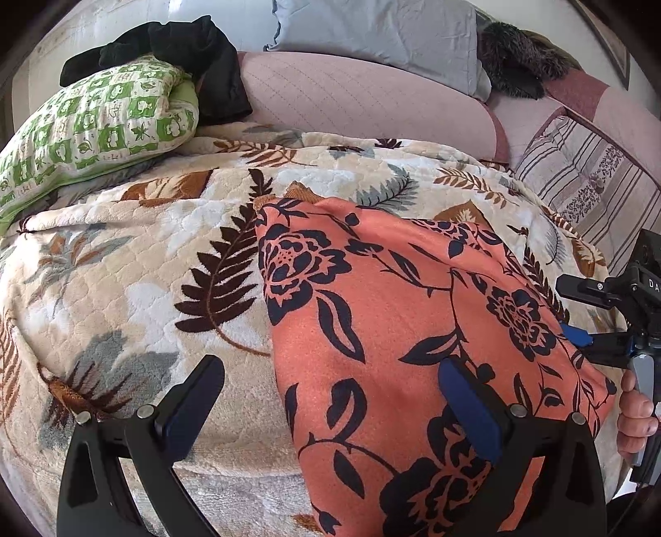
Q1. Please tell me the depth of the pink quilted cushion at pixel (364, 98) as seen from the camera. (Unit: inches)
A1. Somewhere near 15.4 inches.

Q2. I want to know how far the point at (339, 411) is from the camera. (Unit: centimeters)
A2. 8.9 centimeters from the camera.

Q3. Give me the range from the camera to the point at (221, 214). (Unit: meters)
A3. Maybe 0.236 meters.

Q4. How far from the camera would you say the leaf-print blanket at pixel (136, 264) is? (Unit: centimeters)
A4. It's roughly 18.0 centimeters from the lens.

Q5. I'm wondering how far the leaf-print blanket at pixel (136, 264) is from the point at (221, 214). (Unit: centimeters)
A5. approx 10.1 centimeters

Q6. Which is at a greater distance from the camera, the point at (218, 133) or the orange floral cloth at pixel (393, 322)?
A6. The point at (218, 133) is the more distant one.

